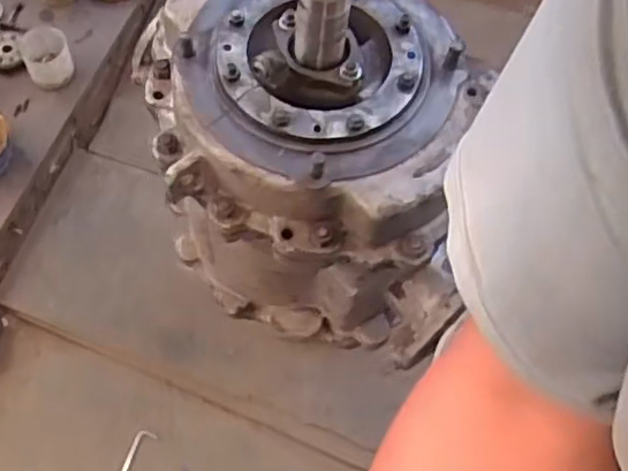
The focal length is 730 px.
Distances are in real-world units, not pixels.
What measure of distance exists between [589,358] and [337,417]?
1.140 metres

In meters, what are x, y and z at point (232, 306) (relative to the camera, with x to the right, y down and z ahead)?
(-0.132, 0.109, 1.173)

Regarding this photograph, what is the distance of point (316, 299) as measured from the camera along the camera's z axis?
1.140 m

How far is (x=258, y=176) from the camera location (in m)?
0.826

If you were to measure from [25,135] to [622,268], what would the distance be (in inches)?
59.73

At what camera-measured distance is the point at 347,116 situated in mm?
835

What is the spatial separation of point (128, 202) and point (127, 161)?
172 millimetres

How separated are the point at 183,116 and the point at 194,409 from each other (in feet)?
2.473

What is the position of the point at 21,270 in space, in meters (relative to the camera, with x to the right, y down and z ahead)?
(-0.619, 0.073, 1.513)

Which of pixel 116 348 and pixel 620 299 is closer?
pixel 620 299

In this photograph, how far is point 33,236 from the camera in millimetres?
1552

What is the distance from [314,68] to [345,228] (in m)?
0.196

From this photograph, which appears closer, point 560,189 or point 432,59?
point 560,189

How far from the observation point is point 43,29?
1.531m

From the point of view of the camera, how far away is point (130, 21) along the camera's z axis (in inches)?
66.01

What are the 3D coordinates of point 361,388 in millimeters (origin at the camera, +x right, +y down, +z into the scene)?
(81, 278, 1440)

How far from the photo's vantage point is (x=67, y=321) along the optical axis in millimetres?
1472

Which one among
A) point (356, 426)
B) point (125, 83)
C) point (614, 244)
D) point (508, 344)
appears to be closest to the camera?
point (614, 244)

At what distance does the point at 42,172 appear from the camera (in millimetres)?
1647

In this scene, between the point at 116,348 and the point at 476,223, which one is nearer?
the point at 476,223

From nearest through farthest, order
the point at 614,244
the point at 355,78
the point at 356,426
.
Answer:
the point at 614,244 < the point at 355,78 < the point at 356,426

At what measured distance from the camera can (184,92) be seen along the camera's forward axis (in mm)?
846

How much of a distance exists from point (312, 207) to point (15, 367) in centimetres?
85.8
